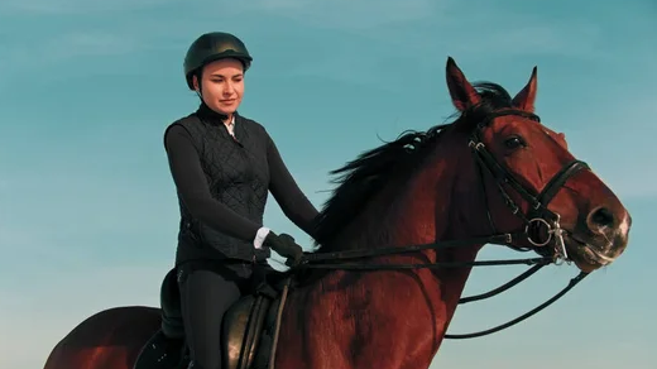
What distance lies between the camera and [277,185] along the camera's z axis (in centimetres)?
810

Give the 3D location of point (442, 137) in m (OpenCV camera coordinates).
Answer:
(0.82, -0.34, 7.09)

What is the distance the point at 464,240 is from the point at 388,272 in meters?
0.59

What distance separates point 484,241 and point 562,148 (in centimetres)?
80

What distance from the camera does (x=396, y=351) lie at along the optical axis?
6622 millimetres

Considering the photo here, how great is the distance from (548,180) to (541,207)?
20 cm

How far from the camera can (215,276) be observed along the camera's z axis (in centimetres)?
723

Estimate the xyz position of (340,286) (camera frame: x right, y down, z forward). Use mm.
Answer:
(84, 715, 6960)

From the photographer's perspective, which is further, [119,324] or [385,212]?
[119,324]

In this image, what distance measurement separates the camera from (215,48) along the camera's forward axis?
7.52 m

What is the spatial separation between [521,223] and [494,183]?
0.32 meters

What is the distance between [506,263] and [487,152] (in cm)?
75

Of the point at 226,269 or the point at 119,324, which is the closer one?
the point at 226,269

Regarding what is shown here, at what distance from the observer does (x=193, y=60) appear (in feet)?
25.0

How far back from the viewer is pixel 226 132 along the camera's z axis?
25.1ft

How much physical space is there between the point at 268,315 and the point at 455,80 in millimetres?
2121

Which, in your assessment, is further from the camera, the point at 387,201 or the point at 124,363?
the point at 124,363

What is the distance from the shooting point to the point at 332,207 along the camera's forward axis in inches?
290

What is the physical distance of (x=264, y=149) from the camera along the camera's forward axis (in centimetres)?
795

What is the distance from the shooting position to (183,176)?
7124 mm

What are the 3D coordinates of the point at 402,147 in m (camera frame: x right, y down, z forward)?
(0.54, -0.27, 7.29)
